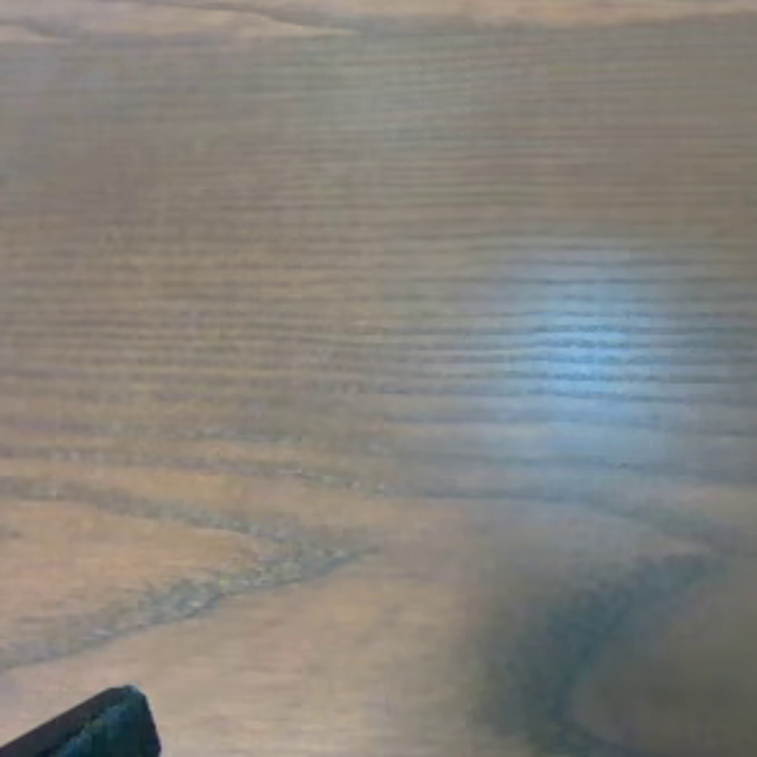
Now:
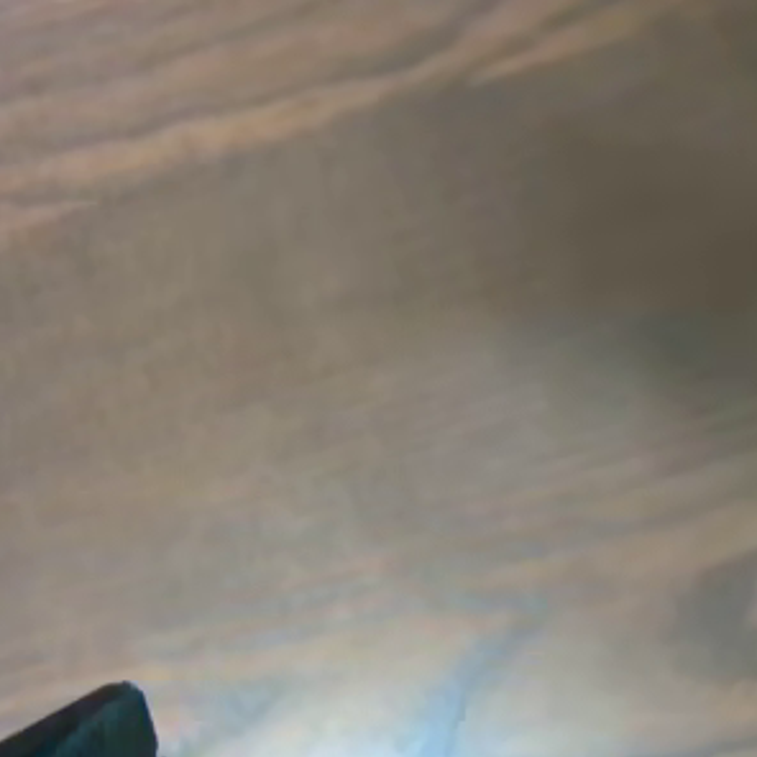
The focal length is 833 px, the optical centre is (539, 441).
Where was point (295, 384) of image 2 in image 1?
[503, 234]
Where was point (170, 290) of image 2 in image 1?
[399, 119]
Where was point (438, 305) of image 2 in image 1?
[692, 201]
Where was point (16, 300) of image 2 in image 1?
[236, 91]
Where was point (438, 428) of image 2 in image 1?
[658, 317]
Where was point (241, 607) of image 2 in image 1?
[350, 442]
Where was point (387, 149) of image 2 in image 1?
[676, 57]
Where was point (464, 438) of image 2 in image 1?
[686, 335]
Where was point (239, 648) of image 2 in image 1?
[328, 488]
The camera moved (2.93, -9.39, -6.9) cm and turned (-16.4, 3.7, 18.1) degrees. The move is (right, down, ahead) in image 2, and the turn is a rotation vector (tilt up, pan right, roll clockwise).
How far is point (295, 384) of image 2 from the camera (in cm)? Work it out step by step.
In image 1: (503, 234)
Lens distortion: small
Without the rotation = (503, 234) rotated by (16.4, -3.7, -18.1) degrees = (330, -11)
Shift in y = -11 - 384 = -395 px
Pixels from centre = -11 - 441 = -452 px
Depth = (focal length · move down - pixels from centre · move ahead) / shift = (833 · (-9.39) - (-452) · (-6.9)) / (-395) = (-7821.87 - 3118.8) / (-395) = -10940.67 / (-395) = 27.7 cm
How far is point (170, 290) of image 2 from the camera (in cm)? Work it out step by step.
In image 1: (399, 119)
Lens distortion: small
Without the rotation = (399, 119) rotated by (16.4, -3.7, -18.1) degrees = (162, -118)
Shift in y = -118 - 290 = -408 px
Pixels from centre = -118 - 441 = -559 px
Depth = (focal length · move down - pixels from centre · move ahead) / shift = (833 · (-9.39) - (-559) · (-6.9)) / (-408) = (-7821.87 - 3857.1) / (-408) = -11678.97 / (-408) = 28.6 cm
